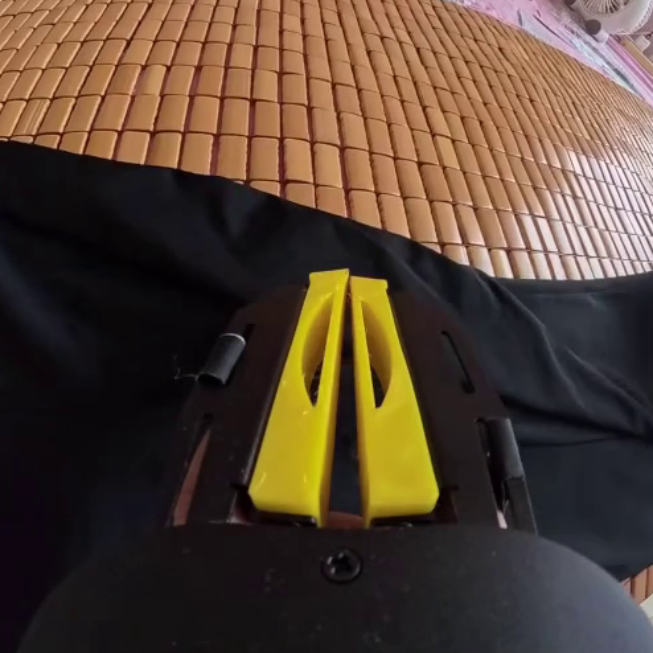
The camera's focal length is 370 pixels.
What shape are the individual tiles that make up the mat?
They are small rectangles with rounded edges.
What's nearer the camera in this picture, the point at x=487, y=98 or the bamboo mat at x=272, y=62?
bamboo mat at x=272, y=62
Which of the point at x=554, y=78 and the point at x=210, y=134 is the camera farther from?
point at x=554, y=78
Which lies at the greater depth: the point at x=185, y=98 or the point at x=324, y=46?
point at x=324, y=46
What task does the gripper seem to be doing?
Handling black fabric, possibly folding it
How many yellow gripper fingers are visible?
Two
